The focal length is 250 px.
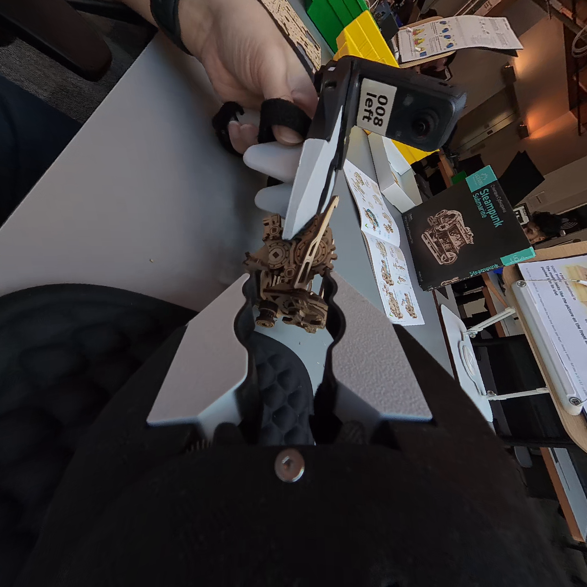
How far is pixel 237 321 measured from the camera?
0.313 ft

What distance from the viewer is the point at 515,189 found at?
181.8cm

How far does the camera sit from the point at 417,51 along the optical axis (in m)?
1.01

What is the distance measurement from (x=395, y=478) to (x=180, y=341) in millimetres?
73

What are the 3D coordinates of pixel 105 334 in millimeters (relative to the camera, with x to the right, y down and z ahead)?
(-82, 18, 108)

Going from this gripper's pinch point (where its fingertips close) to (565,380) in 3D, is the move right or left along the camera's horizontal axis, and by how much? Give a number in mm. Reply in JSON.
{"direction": "right", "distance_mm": 390}

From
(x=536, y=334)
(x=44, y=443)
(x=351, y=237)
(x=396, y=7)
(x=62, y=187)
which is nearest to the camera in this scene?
(x=44, y=443)

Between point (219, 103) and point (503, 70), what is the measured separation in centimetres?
742.9

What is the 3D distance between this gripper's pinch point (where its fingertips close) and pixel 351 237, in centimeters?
22.8

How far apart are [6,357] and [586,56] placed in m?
7.47

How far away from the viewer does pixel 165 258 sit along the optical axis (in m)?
0.16

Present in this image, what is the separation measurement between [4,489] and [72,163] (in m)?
0.15

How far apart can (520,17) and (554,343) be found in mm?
6931

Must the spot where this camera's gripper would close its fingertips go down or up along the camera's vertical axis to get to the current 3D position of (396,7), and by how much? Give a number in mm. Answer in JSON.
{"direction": "up", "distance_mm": 4291}

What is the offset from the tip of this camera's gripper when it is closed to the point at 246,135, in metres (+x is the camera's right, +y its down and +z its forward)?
(-0.036, -0.115, 0.046)

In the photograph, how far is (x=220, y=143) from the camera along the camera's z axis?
0.744ft

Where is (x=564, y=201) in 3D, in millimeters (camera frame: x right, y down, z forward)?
(4263, -1453, 3869)

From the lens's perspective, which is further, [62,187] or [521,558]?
[62,187]

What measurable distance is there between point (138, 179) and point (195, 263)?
6.5cm

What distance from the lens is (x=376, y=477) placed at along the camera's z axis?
0.05 meters

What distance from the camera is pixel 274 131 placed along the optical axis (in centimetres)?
16.4

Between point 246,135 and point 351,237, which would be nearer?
point 246,135

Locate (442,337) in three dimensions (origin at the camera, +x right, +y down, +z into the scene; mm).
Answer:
(293, 87, 484)

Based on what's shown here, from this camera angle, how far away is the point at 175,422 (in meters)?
0.06

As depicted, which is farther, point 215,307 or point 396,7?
point 396,7

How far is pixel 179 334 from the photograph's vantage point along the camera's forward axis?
0.291ft

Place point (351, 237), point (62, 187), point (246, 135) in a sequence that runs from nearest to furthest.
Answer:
point (62, 187) < point (246, 135) < point (351, 237)
